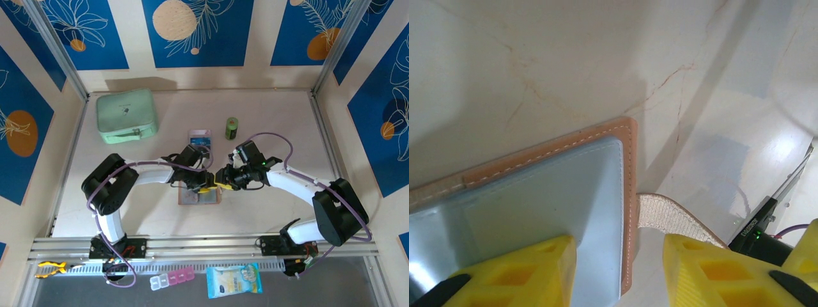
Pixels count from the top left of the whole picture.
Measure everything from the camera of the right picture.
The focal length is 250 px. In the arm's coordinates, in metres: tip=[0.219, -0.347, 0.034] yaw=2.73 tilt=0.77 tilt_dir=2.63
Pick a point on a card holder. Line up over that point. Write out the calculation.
Card holder: at (546, 153)
Where the gripper would land: (600, 232)
Error right in the picture ~ -0.015 m
Error up in the picture ~ 0.040 m
Picture right, in the arm's axes = (cos(yaw), sin(yaw)) = (cos(2.73), sin(2.73)) = (-0.916, 0.400)
Picture up, in the arm's axes = (-sin(yaw), cos(yaw)) = (-0.400, -0.916)
Move = error right * picture right + error up * picture up = -0.015 * (-0.916, 0.400) + 0.040 * (-0.400, -0.916) = (-0.002, -0.043) m
Target = tip + move = (0.219, -0.347) + (-0.002, -0.043) = (0.217, -0.390) m
Distance to move = sqrt((-0.002)**2 + (-0.043)**2) = 0.043 m
Already lined up (within 0.02 m)? 0.043 >= 0.02, so no
